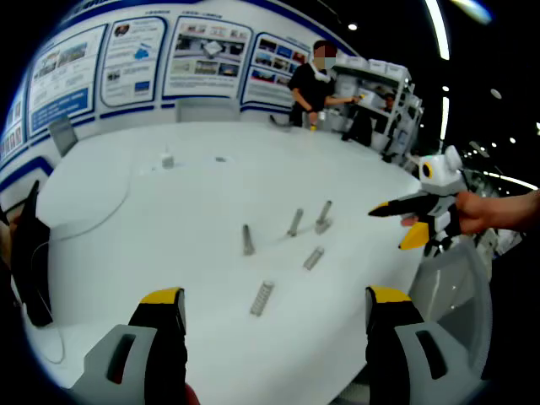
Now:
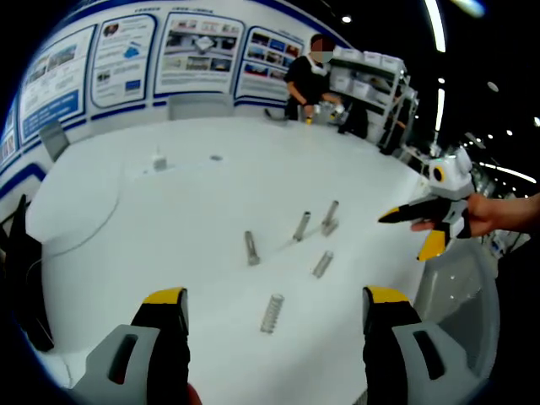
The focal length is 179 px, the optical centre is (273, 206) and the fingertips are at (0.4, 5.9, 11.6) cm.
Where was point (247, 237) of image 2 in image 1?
[244, 231]
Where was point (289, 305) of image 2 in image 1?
[280, 293]
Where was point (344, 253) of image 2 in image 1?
[336, 250]
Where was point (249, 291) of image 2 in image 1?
[242, 278]
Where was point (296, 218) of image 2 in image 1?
[290, 215]
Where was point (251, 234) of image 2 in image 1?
[248, 228]
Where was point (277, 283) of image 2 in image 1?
[269, 273]
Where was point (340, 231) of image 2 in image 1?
[333, 230]
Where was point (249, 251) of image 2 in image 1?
[245, 243]
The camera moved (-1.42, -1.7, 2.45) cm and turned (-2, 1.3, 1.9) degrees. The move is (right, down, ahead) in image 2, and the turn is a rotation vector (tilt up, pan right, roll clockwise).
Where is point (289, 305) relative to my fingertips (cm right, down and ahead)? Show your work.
Same point in image 1: (280, 293)
Lens distortion: too large to triangulate
Depth ≈ 20.6 cm
Right of the camera ≈ 2.2 cm
Down from the camera ≈ 12.9 cm
From the fingertips = (right, down, depth) − fingertips = (2.2, 12.9, 20.6) − (0.4, 5.9, 11.6) = (1.8, 7.0, 9.0) cm
Between the fingers? no
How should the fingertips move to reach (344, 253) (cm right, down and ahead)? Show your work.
Same point in image 1: (336, 250)
Lens distortion: too large to triangulate
Depth ≈ 29.9 cm
Right of the camera ≈ 13.0 cm
Down from the camera ≈ 8.5 cm
From the fingertips = (right, down, depth) − fingertips = (13.0, 8.5, 29.9) − (0.4, 5.9, 11.6) = (12.6, 2.6, 18.3) cm
Between the fingers? no
